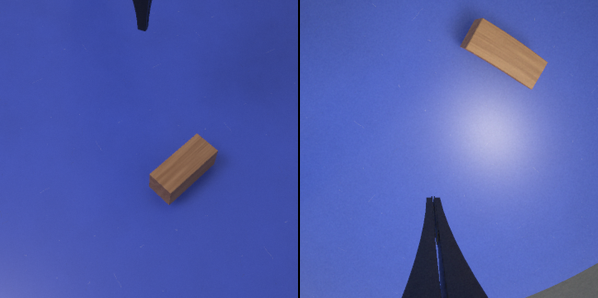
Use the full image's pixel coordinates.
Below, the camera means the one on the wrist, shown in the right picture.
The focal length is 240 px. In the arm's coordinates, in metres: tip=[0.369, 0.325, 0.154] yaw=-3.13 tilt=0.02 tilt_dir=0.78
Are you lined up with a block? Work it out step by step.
Block: at (504, 52)
Where the gripper would land: (426, 118)
Offset right in the picture ≈ 0.073 m
Offset up in the picture ≈ 0.082 m
Picture right, in the arm's axes = (cos(yaw), sin(yaw)) = (cos(-3.13), sin(-3.13)) = (-1.000, -0.012)
Picture up, in the arm's axes = (-sin(yaw), cos(yaw)) = (0.012, -1.000)
Move = offset right · picture right + offset up · picture up = 0.073 · (-1.000, -0.012) + 0.082 · (0.012, -1.000) = (-0.072, -0.083) m
New position = tip + move = (0.369, 0.325) + (-0.072, -0.083) = (0.297, 0.242) m
Distance to move = √((-0.072)² + (-0.083)²) = 0.110 m
Lined up (within 0.02 m)? 0.110 ≥ 0.02, so no
